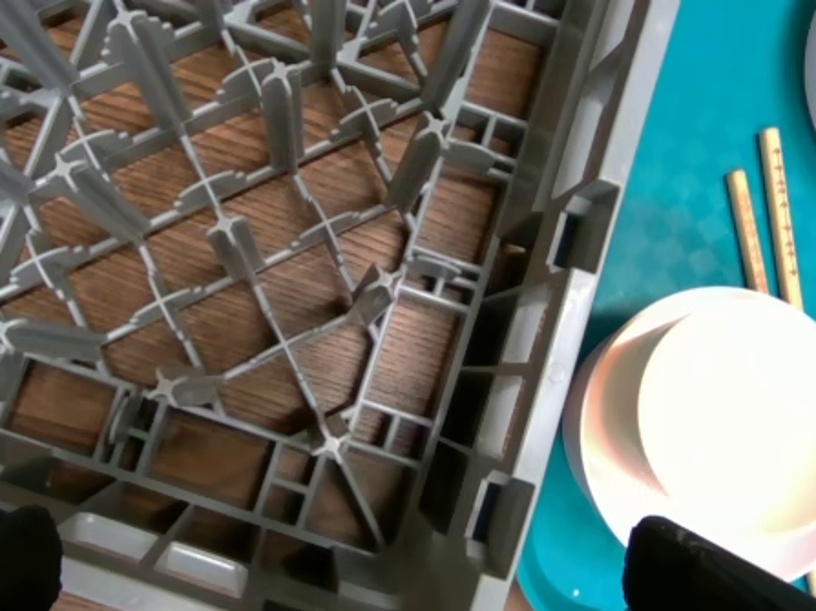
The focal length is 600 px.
What depth would a depth sensor at the camera report for the teal tray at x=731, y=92?
A. 29.2cm
B. 44.0cm

A.

by how far is the teal tray above or below the gripper axis in the wrist cam image
A. 5.0cm up
B. 5.0cm down

A.

Figure out whether the teal tray lies left or right of the hand.
A. right
B. left

A.

